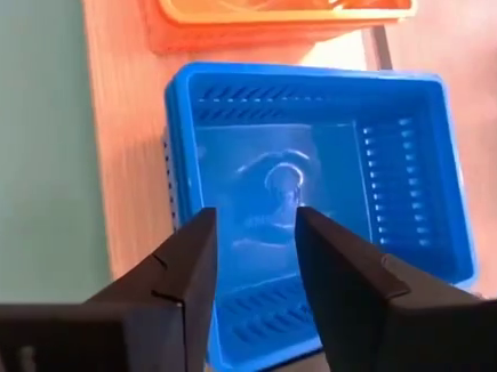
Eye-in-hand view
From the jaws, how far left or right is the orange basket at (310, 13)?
right by 0.027 m
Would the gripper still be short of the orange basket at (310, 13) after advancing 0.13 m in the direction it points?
no
